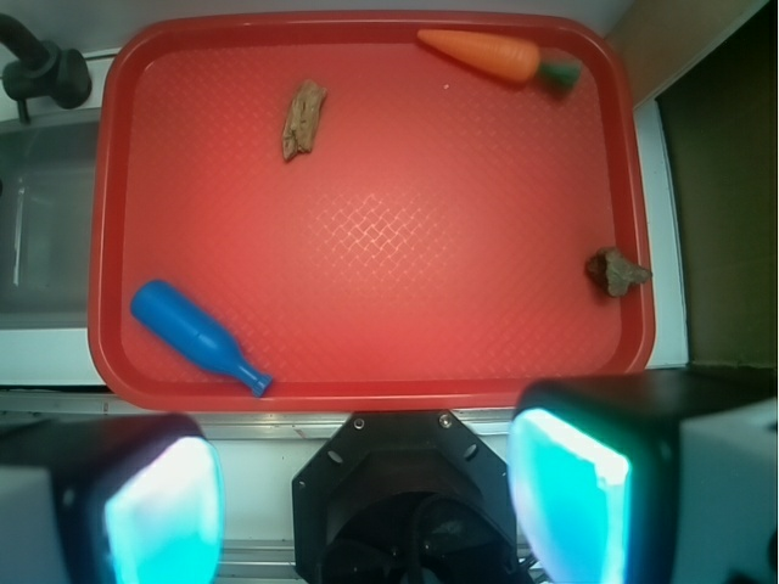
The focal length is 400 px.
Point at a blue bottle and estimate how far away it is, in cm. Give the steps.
Pixel: (194, 333)
Edge pixels: (139, 291), (265, 390)
Size in pixels = sqrt((265 - 139)^2 + (390 - 291)^2) = 160 px
Real size ≈ 11.3 cm
Distance from the camera = focal length * real size / size in pixels = 400 * 11.3 / 160 = 28.2 cm
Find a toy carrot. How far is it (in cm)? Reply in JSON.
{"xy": [493, 54], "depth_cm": 30.1}
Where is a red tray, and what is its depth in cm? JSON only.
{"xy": [365, 388], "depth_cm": 28.3}
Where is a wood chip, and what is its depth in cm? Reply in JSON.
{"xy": [302, 119], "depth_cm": 29.4}
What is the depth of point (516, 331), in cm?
29.6
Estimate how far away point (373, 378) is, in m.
0.290
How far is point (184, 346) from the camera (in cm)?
27.4
